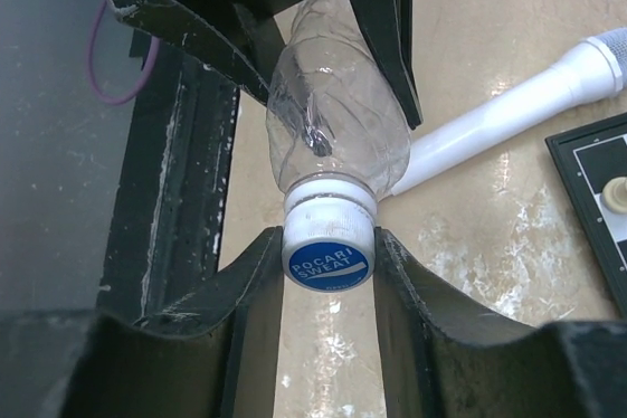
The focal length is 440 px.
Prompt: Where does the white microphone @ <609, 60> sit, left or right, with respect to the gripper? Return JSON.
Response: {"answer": "right"}

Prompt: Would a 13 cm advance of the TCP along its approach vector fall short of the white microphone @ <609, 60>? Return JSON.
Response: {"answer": true}

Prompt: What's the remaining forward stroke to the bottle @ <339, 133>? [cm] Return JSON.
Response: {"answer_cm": 3.1}

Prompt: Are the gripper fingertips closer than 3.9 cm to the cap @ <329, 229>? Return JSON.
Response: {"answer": true}

